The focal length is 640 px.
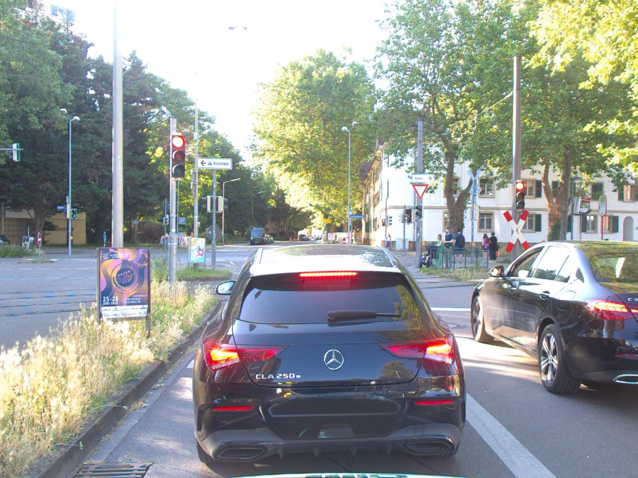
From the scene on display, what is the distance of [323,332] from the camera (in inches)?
144

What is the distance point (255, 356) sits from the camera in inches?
145

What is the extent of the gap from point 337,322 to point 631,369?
116 inches

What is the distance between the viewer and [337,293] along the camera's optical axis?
3.95 metres

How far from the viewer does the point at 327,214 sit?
221 ft

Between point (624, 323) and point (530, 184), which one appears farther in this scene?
point (530, 184)

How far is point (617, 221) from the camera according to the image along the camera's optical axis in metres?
61.5

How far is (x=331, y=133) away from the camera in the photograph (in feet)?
211

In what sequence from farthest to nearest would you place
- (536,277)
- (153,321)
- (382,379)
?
(153,321)
(536,277)
(382,379)

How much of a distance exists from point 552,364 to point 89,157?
2114 inches

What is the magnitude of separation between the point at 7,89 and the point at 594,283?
46476mm

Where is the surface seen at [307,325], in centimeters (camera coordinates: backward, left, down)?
(-373, 7, 48)

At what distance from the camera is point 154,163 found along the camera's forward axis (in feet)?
202

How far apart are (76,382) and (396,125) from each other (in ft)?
147

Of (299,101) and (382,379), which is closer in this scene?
(382,379)

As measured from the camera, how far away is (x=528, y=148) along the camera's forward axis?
36507mm

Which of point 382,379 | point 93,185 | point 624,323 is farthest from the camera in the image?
point 93,185

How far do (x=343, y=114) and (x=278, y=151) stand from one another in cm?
999

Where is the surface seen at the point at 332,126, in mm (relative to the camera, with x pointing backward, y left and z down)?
(-61401, -1270, -10230)

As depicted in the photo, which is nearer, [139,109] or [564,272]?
[564,272]

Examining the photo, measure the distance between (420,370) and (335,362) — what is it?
0.49 metres

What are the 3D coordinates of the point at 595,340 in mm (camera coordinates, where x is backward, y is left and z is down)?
(-5516, -2374, 831)

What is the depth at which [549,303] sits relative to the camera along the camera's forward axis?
21.5 ft
